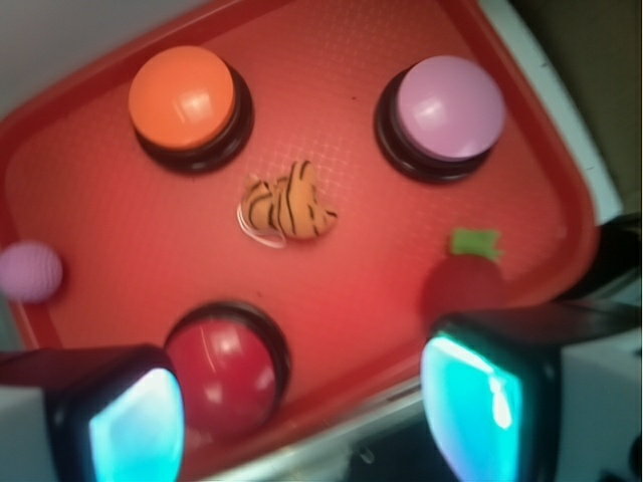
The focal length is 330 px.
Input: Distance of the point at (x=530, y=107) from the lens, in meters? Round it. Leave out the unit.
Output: 0.23
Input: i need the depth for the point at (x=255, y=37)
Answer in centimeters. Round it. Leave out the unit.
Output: 24
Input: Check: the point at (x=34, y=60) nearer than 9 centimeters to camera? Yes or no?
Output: No
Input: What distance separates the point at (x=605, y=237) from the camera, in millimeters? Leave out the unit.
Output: 232
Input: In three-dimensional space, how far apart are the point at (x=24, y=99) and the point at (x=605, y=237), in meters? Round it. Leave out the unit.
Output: 0.46
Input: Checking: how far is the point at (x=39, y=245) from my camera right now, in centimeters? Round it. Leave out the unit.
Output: 21
